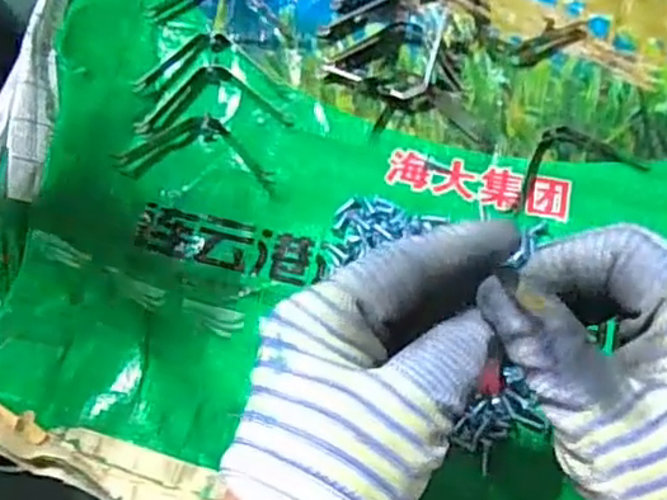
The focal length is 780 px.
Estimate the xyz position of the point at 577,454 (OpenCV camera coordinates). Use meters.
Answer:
(0.078, 0.066, 0.248)

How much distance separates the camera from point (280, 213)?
38.9cm

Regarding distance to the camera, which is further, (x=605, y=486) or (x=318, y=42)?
(x=318, y=42)

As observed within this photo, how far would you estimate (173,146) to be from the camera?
397 mm

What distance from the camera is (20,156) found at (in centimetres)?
36.2

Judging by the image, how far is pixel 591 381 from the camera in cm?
24.6

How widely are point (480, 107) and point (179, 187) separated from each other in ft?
0.54

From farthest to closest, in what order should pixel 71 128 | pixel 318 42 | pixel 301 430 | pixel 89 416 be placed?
pixel 318 42
pixel 71 128
pixel 89 416
pixel 301 430

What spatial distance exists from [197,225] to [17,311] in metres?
0.10

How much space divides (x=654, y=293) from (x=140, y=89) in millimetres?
277

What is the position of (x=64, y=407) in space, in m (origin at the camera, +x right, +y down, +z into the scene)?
(-0.109, 0.064, 0.316)

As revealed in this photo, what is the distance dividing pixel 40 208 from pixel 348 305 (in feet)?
0.61

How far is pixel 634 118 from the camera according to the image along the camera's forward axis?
1.333 ft

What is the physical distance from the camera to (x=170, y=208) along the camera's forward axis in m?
0.39

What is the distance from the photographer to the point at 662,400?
0.778 ft

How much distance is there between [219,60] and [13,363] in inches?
7.55

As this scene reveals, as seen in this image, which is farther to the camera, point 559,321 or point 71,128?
point 71,128

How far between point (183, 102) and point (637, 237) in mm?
247

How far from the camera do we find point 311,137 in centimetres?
40.5

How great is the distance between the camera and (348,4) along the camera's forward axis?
0.43 meters

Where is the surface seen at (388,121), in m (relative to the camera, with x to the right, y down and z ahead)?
(0.029, -0.068, 0.409)

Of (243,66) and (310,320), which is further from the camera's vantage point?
(243,66)

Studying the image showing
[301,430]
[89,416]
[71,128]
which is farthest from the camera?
[71,128]
